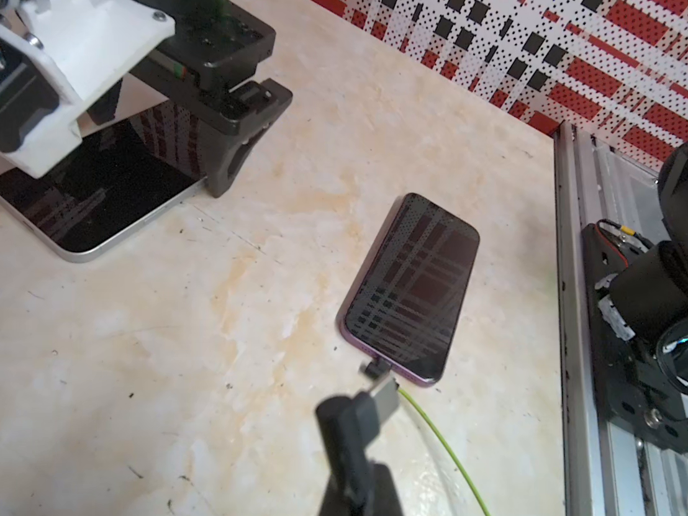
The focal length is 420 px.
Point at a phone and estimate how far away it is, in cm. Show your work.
Location: (397, 316)
Edge pixels: (364, 262), (459, 309)
Apparent size = sqrt((459 - 364)**2 + (309 - 262)**2) = 106 px
Actual size ~ 7.4 cm
Depth = focal length * actual size / apparent size = 420 * 7.4 / 106 = 29.3 cm
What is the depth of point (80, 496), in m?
0.172
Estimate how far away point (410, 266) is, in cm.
30.3
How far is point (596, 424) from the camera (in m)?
0.286
